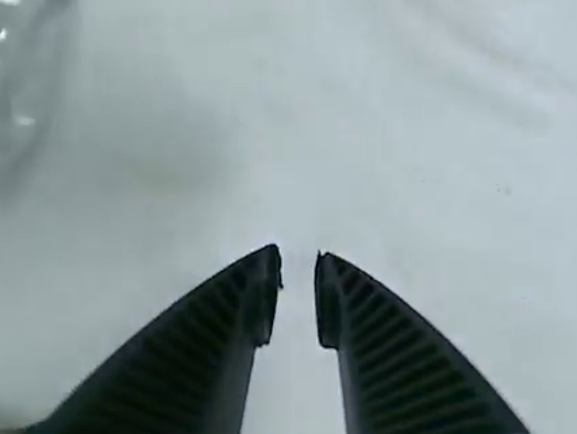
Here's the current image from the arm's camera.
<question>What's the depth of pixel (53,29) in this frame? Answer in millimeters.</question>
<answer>Approximately 151 mm</answer>
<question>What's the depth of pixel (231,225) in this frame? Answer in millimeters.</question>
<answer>Approximately 168 mm</answer>
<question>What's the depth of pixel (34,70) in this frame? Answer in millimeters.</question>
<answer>Approximately 153 mm</answer>
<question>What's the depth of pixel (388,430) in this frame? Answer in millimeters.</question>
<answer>Approximately 86 mm</answer>
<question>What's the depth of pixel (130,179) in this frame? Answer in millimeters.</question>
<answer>Approximately 163 mm</answer>
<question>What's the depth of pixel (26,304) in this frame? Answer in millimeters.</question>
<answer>Approximately 172 mm</answer>
